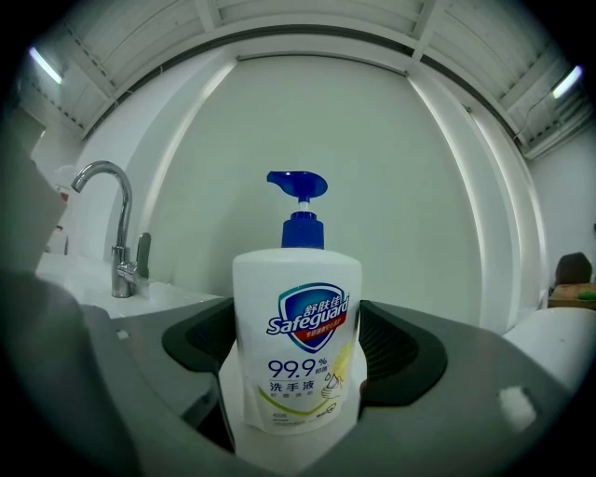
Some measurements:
Is point <182, 285> in front of point <416, 171>, as seen from the camera?
yes
I'd like to know the distance between the white pump soap bottle at <299, 345> and point <418, 161>. (Unit: inches) Round it. If it isn't there, say "N/A".
around 30 inches
Point <249, 146> and point <393, 272>: which is further from the camera?
point <249, 146>
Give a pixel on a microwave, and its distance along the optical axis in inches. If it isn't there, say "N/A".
N/A
